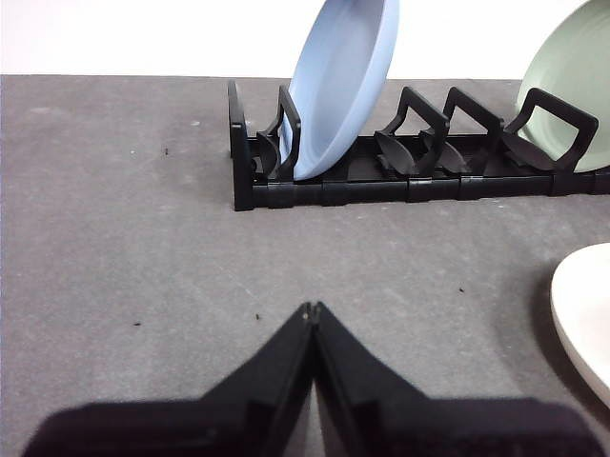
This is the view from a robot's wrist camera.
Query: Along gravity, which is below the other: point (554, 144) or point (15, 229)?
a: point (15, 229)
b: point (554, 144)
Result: a: point (15, 229)
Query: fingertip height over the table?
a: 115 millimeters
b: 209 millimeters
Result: a: 115 millimeters
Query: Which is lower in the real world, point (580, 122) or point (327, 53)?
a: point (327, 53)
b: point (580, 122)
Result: b: point (580, 122)
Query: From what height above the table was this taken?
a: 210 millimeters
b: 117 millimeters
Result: a: 210 millimeters
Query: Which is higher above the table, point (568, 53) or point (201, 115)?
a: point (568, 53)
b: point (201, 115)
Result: a: point (568, 53)
